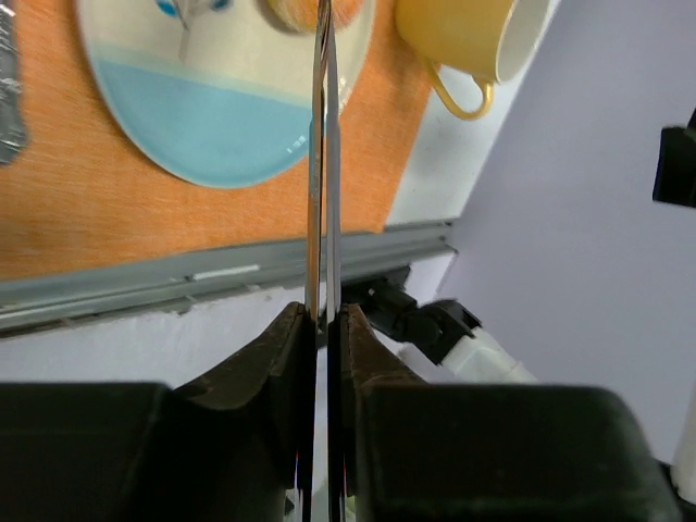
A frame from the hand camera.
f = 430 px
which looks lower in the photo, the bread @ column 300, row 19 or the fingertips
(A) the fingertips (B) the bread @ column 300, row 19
A
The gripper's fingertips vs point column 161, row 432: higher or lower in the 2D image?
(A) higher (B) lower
A
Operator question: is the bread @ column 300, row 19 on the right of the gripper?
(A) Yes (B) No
B
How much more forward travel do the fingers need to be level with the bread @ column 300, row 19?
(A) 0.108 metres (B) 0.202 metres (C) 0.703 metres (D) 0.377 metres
B
